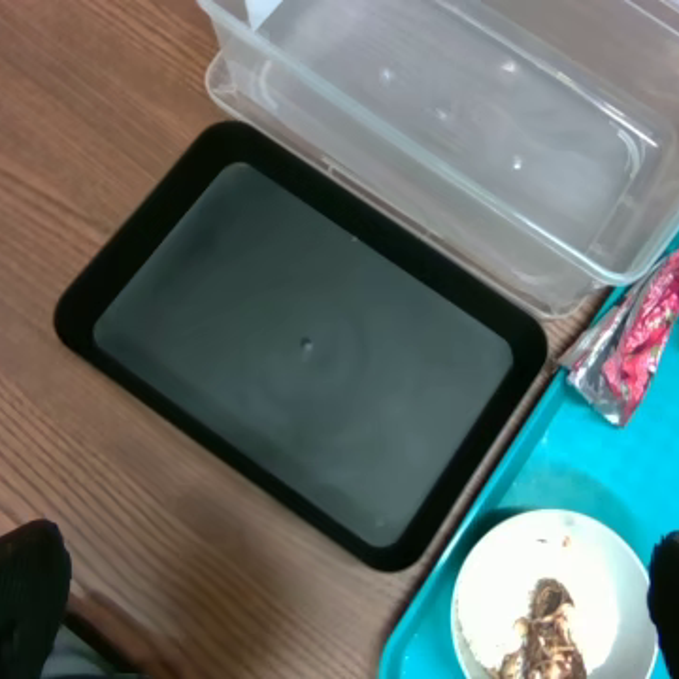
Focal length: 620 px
in the photo, which way should the gripper shift sideways to get out of the way of the bowl at [551, 544]?
left

Which sideways move, left or right, lines the gripper up with the red wrapper?
right

Up or down in the image: which way must the bowl at [551, 544] move to reach the red wrapper?
up

Does a forward move of 6 inches take the gripper's fingertips past the red wrapper? Yes or no?
no

Hey, if I nudge the gripper 4 inches forward, are the fingertips going to end up past the bowl at [551, 544]? Yes or no?
no

